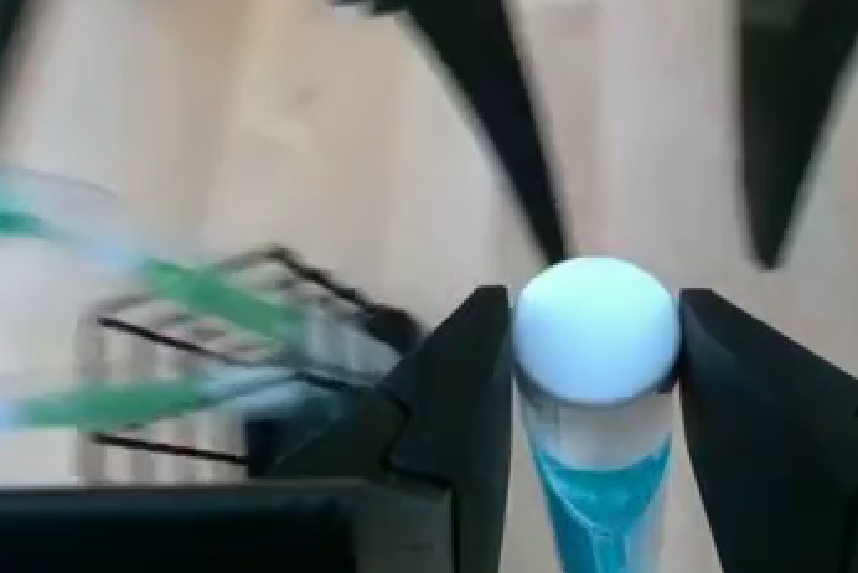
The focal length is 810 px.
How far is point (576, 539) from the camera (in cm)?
12.6
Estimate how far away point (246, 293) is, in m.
0.25
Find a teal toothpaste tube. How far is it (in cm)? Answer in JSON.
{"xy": [593, 308], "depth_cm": 10.3}
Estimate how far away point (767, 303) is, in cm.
29.5
